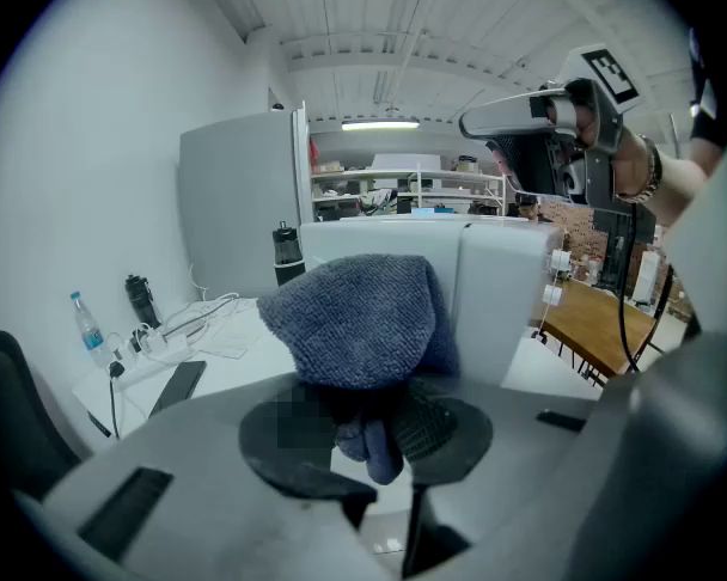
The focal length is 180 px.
> What's the spatial distance between pixel column 495, row 187 and pixel column 483, row 201, in feet?
1.4 ft.
> What's the spatial distance between pixel column 263, row 353 and pixel column 443, row 121, in feet?
14.2 ft.
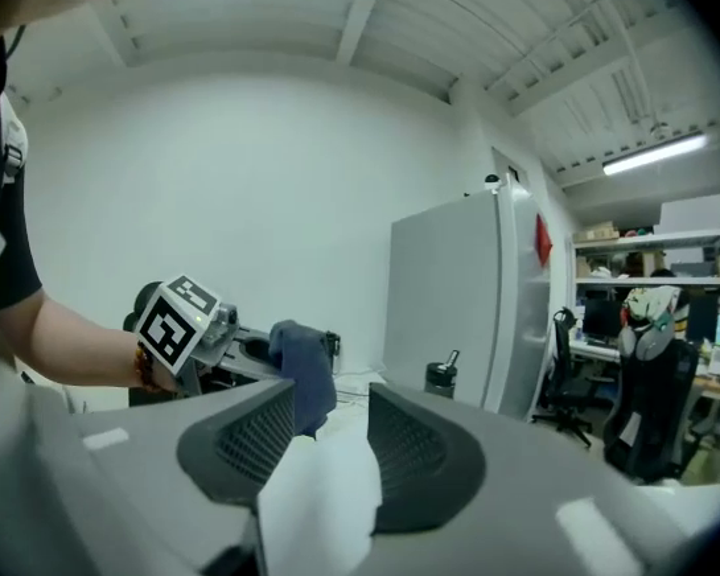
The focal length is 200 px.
> What's the spatial distance between pixel column 486, row 181 and pixel column 399, row 279, in feet?
1.8 ft.
> What's the spatial distance between pixel column 266, row 169 and pixel column 439, row 140, in feet?
3.8 ft.
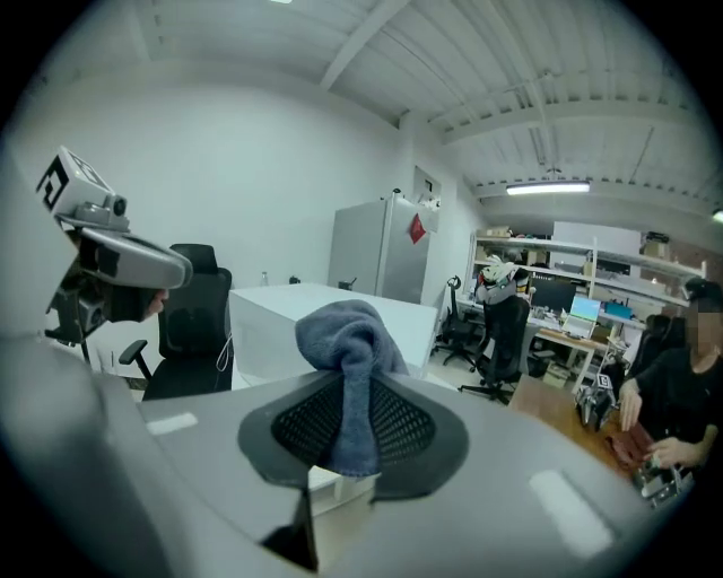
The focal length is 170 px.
> What's the spatial distance between pixel column 275, row 195 and pixel column 372, row 278, in feet?
3.0 ft.
> What's the spatial distance between pixel column 471, row 224 and pixel column 424, row 268, in feet?
7.9 ft.
